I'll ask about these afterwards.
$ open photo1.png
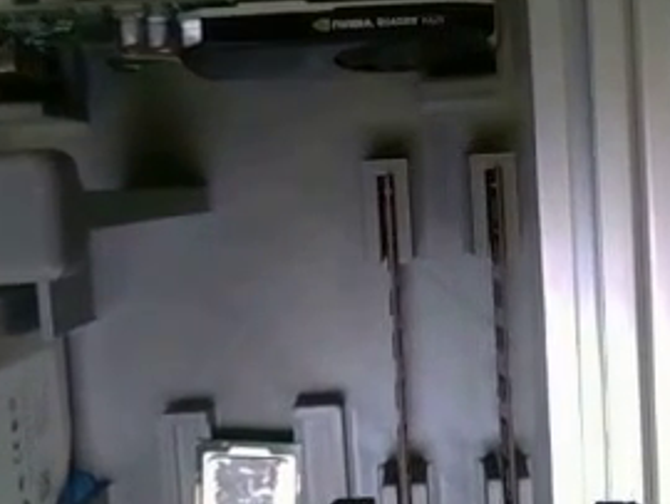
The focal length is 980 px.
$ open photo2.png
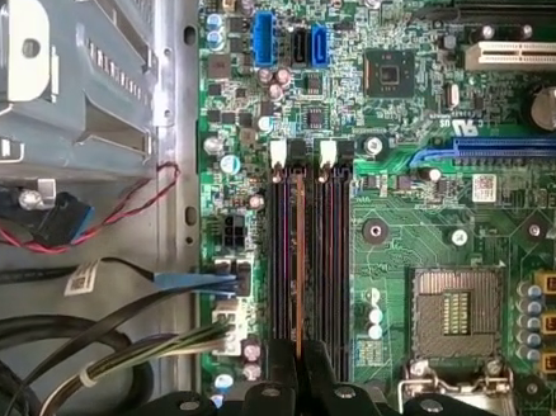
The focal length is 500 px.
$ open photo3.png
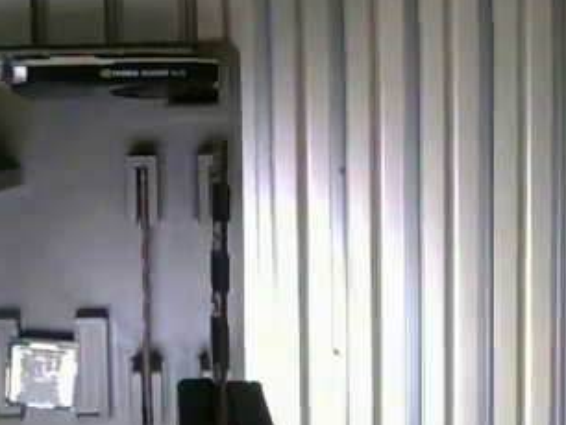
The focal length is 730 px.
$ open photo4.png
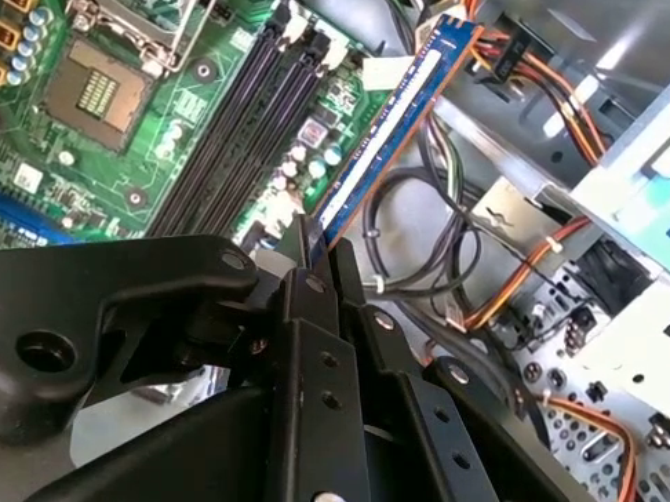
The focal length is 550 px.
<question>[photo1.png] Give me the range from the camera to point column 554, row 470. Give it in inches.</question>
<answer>It's roughly 13.9 inches from the lens.</answer>
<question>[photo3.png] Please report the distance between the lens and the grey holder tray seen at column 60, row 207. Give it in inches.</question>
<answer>Roughly 14.7 inches.</answer>
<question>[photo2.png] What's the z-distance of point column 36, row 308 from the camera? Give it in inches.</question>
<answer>Depth: 9.1 inches.</answer>
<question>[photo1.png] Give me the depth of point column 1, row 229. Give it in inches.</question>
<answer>Roughly 8.6 inches from the viewpoint.</answer>
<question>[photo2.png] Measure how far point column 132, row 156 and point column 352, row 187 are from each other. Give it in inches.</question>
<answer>It comes to 3.9 inches.</answer>
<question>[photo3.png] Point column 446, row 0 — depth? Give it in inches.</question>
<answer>Close to 15.7 inches.</answer>
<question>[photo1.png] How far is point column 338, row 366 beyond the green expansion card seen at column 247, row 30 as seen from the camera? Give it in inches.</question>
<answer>Just about 3.2 inches.</answer>
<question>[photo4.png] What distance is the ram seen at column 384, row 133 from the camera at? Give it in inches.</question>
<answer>The depth is 6.1 inches.</answer>
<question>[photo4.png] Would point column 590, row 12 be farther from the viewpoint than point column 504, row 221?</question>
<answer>No</answer>
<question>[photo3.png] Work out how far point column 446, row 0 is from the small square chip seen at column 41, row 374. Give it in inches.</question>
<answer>About 11.5 inches, straight-line.</answer>
